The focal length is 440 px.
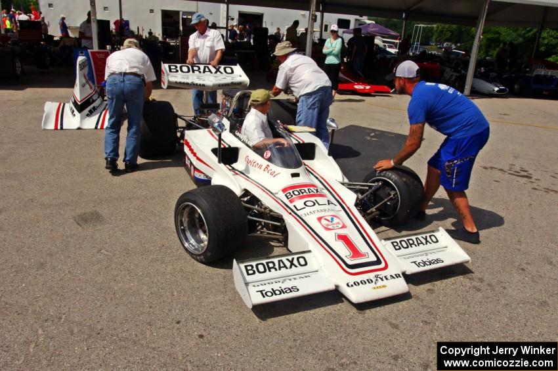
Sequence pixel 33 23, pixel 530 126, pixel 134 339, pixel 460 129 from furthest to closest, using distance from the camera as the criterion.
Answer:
pixel 33 23 > pixel 530 126 > pixel 460 129 > pixel 134 339

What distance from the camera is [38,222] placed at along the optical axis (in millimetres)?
4426

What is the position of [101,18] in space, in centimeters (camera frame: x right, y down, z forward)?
(-1180, -1113, 2908)

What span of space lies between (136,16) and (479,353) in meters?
32.8

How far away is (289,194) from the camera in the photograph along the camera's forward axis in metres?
3.97

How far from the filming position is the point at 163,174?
6.00 m

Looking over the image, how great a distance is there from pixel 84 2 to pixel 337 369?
34.2 meters

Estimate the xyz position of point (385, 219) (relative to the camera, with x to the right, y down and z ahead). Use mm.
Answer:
(1132, 364, 4672)

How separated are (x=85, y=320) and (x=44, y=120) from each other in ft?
19.7

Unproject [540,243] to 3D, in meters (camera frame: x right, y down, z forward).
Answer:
(2.82, 0.62, 4.71)

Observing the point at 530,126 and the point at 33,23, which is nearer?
the point at 530,126

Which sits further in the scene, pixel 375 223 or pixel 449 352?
pixel 375 223

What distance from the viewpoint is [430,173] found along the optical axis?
4.82m

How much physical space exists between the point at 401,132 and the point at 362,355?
726 cm

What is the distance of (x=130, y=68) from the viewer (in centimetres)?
563

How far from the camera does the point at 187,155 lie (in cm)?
541

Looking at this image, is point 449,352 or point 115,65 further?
point 115,65

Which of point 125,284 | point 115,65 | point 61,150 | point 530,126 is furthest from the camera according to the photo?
point 530,126

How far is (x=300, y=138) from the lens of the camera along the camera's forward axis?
525 cm

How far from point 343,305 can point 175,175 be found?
3.40 m

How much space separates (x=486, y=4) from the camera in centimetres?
1394

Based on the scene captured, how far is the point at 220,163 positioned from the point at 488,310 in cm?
282

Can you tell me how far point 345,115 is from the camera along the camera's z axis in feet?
35.4
